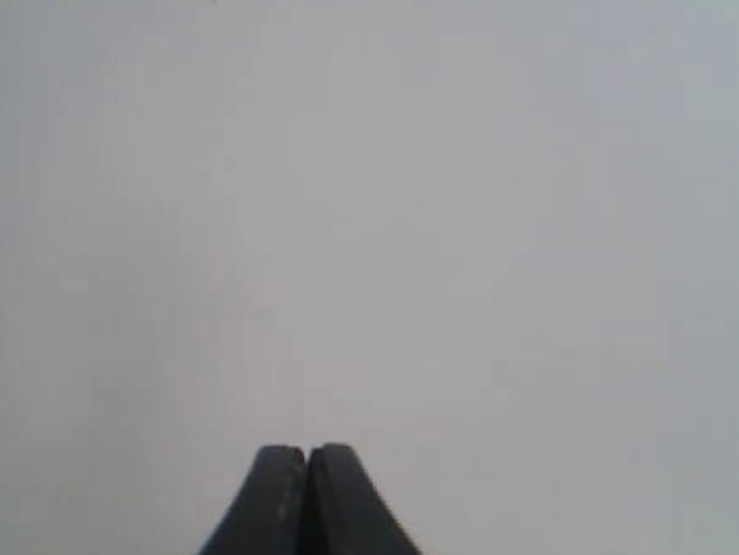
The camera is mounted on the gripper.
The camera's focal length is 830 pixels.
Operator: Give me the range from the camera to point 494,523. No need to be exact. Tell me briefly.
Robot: 73 centimeters from the camera.
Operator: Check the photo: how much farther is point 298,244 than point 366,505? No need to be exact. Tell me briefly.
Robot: Roughly 59 centimeters.
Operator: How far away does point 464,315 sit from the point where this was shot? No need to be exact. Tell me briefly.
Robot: Roughly 69 centimeters from the viewpoint.
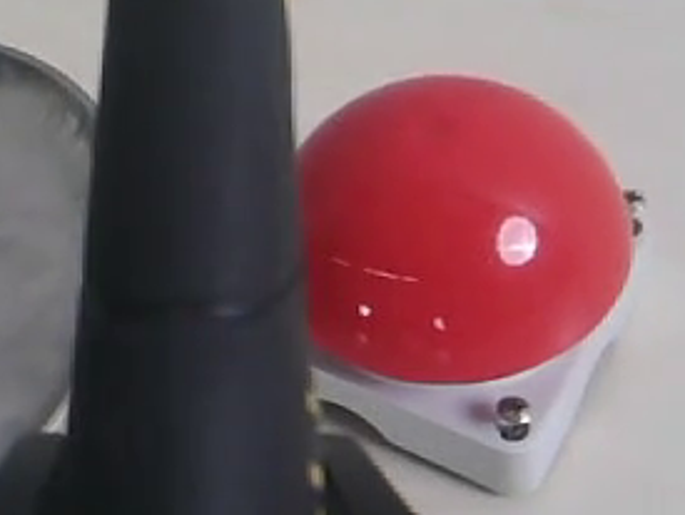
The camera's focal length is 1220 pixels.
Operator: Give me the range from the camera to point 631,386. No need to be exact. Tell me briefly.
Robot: 34 centimeters from the camera.
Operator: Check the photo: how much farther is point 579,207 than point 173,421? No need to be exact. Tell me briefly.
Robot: Roughly 22 centimeters.
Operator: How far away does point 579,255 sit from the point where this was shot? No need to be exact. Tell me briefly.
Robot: Roughly 31 centimeters from the viewpoint.
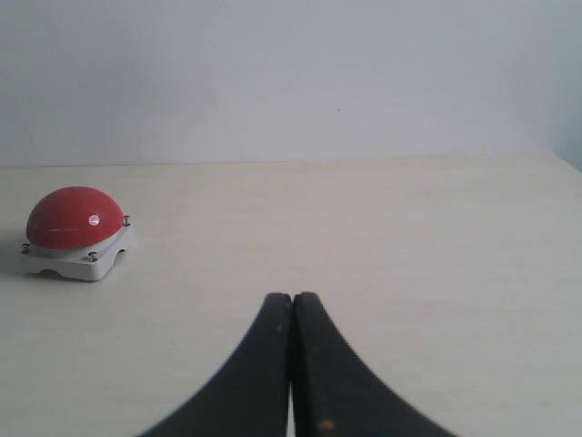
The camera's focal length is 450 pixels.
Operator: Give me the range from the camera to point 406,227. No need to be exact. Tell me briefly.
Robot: 52 centimeters from the camera.
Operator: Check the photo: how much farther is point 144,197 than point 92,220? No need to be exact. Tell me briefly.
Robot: Roughly 15 centimeters.
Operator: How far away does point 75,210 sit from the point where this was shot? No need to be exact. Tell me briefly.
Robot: Roughly 44 centimeters from the viewpoint.
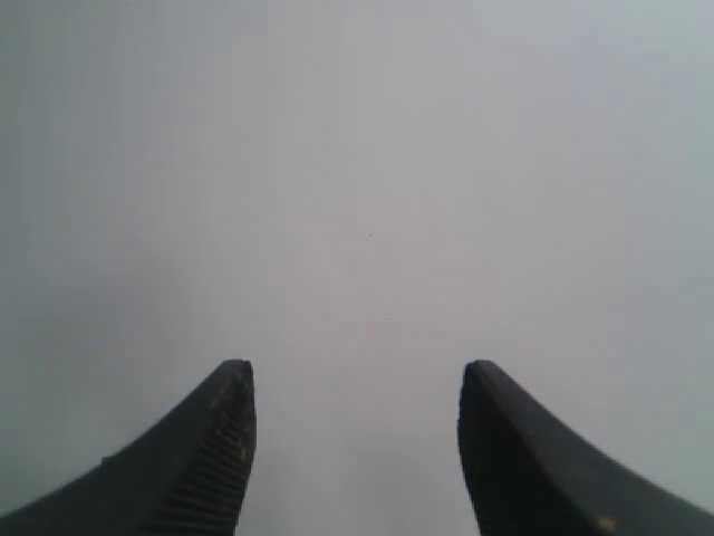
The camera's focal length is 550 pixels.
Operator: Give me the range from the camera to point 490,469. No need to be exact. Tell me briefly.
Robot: 10 centimeters from the camera.
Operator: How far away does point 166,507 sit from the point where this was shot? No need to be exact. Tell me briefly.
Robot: Roughly 7 centimeters from the viewpoint.
